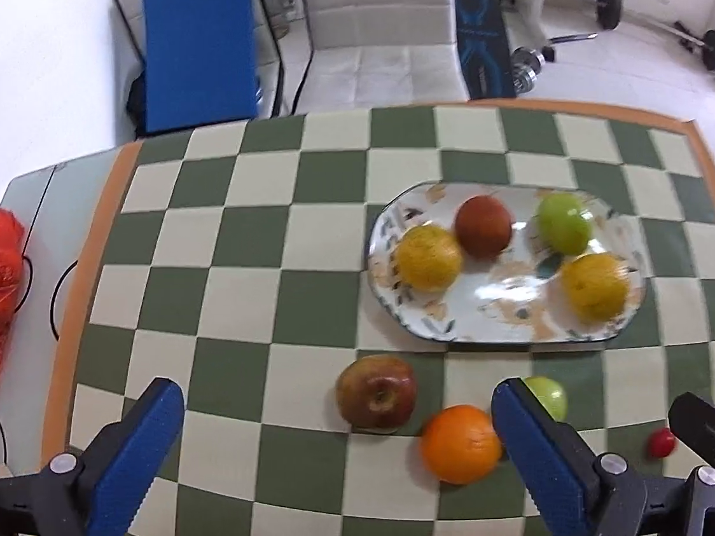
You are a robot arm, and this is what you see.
Q1. Tell me: the yellow lemon at x=429, y=259 or the orange at x=461, y=449, which is nearer the camera?
A1. orange

Q2. Does the yellow lemon at x=429, y=259 surpass 20mm in width? True or false?
A2. True

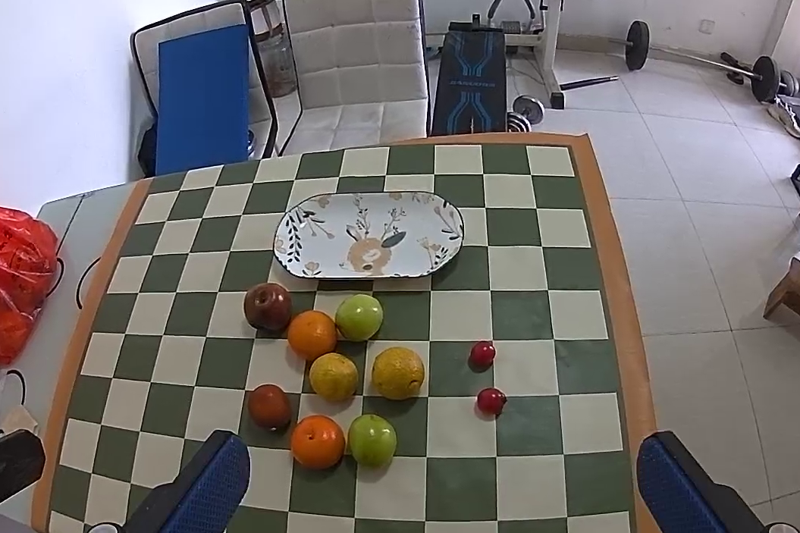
Q3. Tell me: the oval floral plate or the green apple at x=371, y=437, which is nearer the camera?
A3. green apple

Q4. Does the green apple at x=371, y=437 surpass 100mm in width? True or false?
A4. False

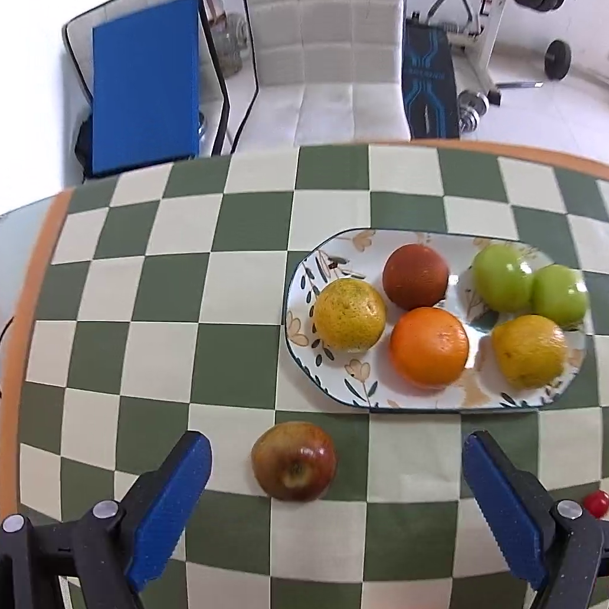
Q5. Tell me: the plate or the apple at x=294, y=459, which is nearer the camera?
A5. apple

Q6. Does the dark orange at x=428, y=347 surpass 100mm in width? True or false?
A6. False

